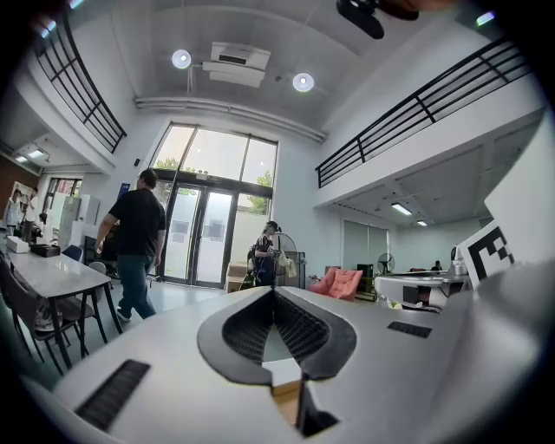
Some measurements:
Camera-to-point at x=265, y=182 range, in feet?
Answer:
12.0 feet
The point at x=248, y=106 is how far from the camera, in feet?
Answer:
10.5 feet
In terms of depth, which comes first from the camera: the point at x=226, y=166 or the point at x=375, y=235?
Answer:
The point at x=226, y=166
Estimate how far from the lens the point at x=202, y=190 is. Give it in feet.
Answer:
10.1 feet
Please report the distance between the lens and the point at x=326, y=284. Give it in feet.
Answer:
6.7 feet
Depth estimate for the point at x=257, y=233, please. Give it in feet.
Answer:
11.1 feet
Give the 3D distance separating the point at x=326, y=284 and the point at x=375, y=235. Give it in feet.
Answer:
13.9 feet
